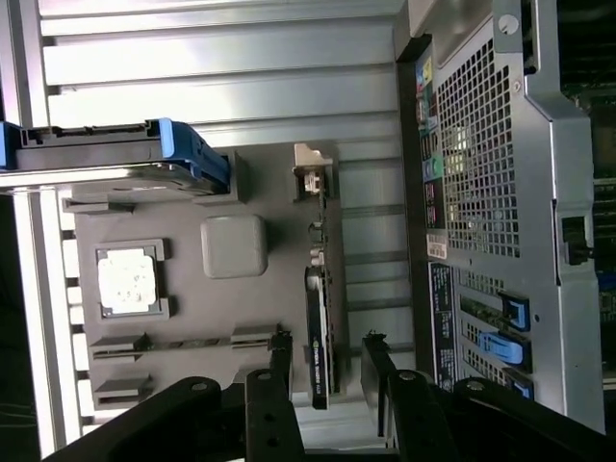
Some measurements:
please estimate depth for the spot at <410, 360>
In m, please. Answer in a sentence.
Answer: The spot at <410, 360> has a depth from the camera of 0.322 metres.
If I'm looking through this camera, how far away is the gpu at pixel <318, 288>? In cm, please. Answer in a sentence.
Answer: The camera sees the gpu at pixel <318, 288> at a depth of 23.9 centimetres.
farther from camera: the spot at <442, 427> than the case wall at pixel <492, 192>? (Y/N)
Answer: N
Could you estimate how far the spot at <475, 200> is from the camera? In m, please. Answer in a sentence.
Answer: In this image, the depth of the spot at <475, 200> is roughly 0.219 metres.
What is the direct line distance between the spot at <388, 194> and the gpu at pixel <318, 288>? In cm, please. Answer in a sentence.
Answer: The direct distance between the spot at <388, 194> and the gpu at pixel <318, 288> works out to 12.1 centimetres.
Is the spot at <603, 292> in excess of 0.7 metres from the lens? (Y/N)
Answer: N
